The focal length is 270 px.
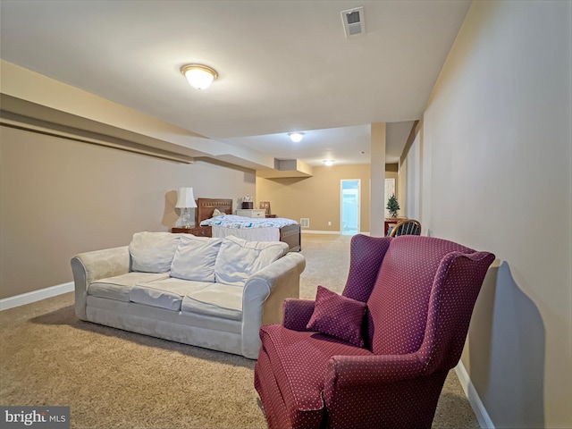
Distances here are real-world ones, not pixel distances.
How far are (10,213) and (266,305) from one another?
3.26 metres

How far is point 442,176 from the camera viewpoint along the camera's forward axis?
236 cm

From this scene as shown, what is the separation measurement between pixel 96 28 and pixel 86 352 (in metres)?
2.45

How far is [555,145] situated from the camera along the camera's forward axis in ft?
3.00

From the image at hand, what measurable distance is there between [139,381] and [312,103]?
10.4ft

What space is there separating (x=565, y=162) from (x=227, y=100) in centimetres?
314

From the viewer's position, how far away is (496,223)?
1.35 metres

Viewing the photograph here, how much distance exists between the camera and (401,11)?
5.90ft

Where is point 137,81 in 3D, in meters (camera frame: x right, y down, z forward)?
(-1.53, -1.36, 2.80)

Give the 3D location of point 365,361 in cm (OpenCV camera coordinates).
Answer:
(30, 55, 103)

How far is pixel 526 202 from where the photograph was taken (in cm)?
108

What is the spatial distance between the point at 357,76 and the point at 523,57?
1.73 meters

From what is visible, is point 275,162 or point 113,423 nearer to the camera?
point 113,423

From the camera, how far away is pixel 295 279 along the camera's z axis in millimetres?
2506

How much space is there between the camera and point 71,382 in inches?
69.8

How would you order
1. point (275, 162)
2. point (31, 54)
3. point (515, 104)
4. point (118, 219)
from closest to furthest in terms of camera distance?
point (515, 104)
point (31, 54)
point (118, 219)
point (275, 162)

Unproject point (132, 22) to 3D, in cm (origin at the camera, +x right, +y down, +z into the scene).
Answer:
(-108, -135, 192)

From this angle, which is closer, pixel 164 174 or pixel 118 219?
pixel 118 219

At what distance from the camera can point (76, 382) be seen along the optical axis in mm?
1774

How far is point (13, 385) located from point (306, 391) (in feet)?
6.47

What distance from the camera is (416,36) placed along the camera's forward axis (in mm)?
2070

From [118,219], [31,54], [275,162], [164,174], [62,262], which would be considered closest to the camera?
[31,54]
